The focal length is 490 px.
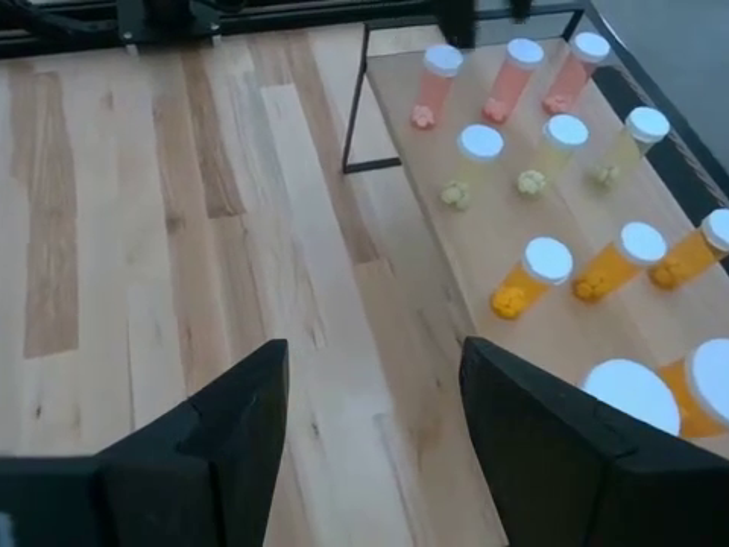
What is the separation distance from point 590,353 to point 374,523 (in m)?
0.21

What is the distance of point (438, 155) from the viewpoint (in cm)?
38.5

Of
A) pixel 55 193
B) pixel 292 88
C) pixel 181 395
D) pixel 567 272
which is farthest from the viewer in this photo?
pixel 292 88

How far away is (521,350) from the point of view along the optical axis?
0.31 meters

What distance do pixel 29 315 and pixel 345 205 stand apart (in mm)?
325

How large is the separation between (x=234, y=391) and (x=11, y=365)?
17.34 inches

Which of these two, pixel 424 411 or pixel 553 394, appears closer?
pixel 553 394

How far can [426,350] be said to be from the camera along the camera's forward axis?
0.47 meters

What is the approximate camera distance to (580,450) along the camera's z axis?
65 millimetres

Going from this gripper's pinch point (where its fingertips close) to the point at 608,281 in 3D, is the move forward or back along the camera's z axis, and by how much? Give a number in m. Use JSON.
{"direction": "forward", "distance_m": 0.207}

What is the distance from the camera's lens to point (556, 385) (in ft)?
0.27

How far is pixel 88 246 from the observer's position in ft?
1.53

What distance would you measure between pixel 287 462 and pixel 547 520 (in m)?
0.36

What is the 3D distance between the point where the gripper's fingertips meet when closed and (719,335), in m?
0.33

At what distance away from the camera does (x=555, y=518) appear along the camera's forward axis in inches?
2.82

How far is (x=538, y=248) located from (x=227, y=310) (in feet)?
0.96

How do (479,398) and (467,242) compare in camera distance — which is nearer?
(479,398)

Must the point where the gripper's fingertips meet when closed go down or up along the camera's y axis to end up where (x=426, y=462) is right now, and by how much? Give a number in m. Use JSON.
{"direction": "down", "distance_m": 0.140}

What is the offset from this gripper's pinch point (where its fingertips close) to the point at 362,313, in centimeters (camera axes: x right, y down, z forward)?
(-0.6, 2.0, 36.5)

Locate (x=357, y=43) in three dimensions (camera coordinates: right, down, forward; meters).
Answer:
(-0.011, -0.311, 0.665)

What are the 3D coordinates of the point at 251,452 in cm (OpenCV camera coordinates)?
(-1.7, 2.6, 7.1)

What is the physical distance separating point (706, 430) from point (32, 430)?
465 mm

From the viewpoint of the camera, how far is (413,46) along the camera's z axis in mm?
674

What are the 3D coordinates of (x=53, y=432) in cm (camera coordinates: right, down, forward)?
(-25.7, 13.1, 38.4)

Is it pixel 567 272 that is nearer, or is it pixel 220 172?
pixel 567 272

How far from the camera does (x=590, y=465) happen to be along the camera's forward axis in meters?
0.06

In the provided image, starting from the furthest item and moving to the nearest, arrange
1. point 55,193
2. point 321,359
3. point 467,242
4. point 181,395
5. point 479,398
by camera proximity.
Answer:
1. point 55,193
2. point 321,359
3. point 181,395
4. point 467,242
5. point 479,398
